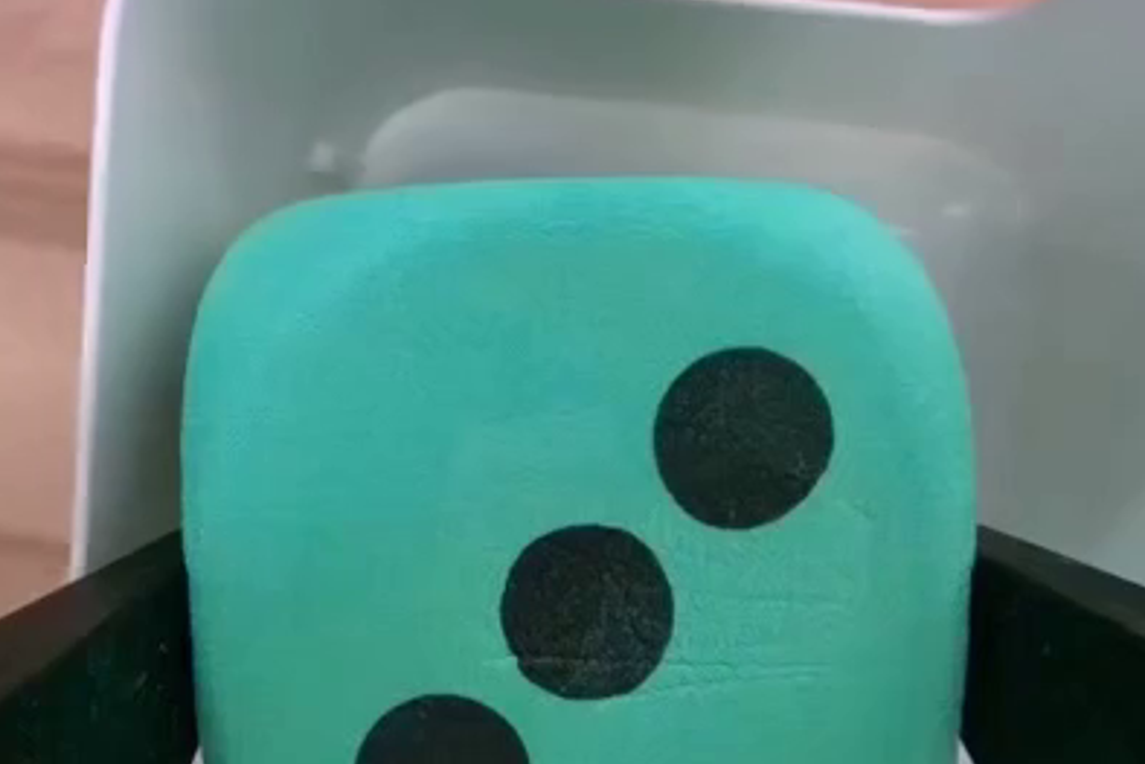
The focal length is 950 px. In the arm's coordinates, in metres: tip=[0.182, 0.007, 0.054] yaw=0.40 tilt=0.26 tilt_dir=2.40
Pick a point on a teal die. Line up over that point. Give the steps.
Teal die: at (579, 501)
Spot straight below the gripper: (592, 571)
Gap right in the image ≈ 0.000 m
Gap up in the image ≈ 0.012 m
Image right, in the arm's axes = (cos(yaw), sin(yaw)) = (cos(0.40), sin(0.40)) = (0.921, 0.389)
Image up, in the arm's axes = (-sin(yaw), cos(yaw)) = (-0.389, 0.921)
Move = gap right × image right + gap up × image up = 0.000 × (0.921, 0.389) + 0.012 × (-0.389, 0.921) = (-0.005, 0.011) m
Target = tip + move = (0.182, 0.007) + (-0.005, 0.011) = (0.177, 0.018) m
Length of the move = √((-0.005)² + 0.011²) = 0.012 m
Lined up before moving (within 0.02 m)? 0.012 < 0.02, so yes
